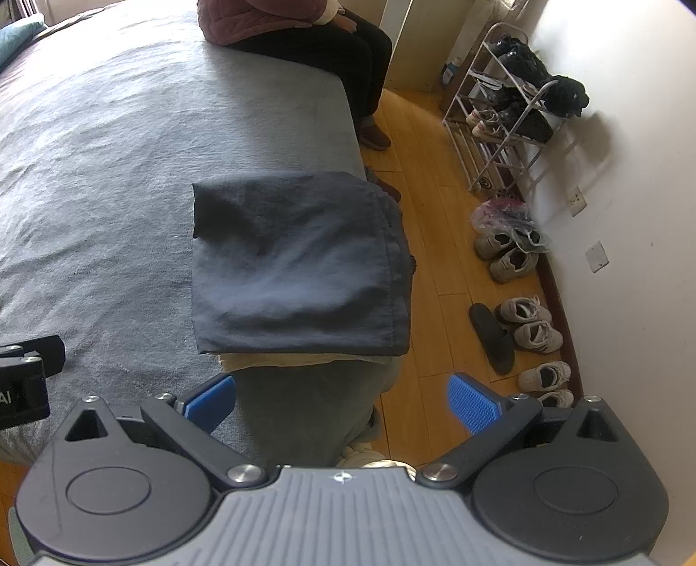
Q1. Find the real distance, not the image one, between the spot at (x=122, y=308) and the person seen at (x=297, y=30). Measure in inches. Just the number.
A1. 28.4

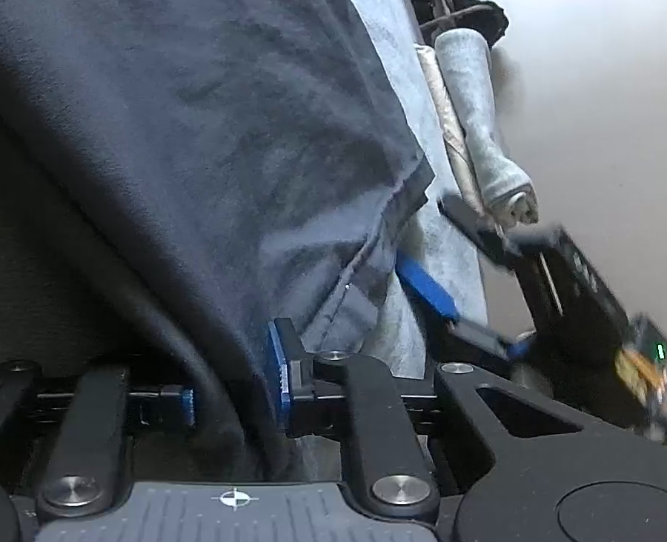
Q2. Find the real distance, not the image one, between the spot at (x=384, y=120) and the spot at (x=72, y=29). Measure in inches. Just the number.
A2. 8.3

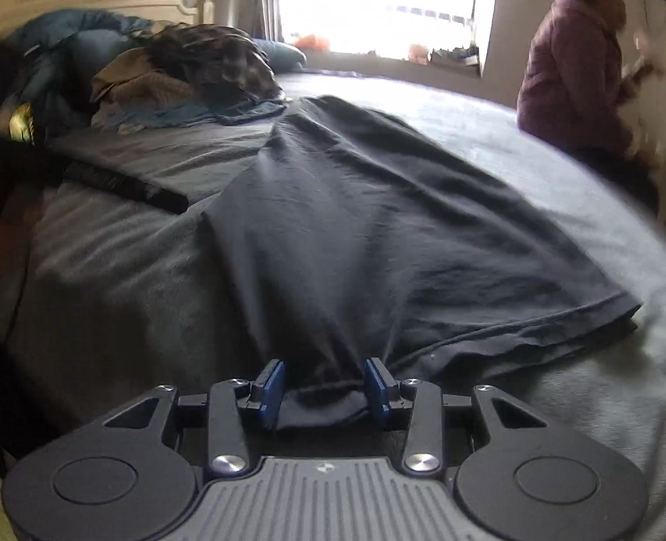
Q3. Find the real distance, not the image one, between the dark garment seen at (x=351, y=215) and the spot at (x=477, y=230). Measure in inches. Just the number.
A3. 4.2

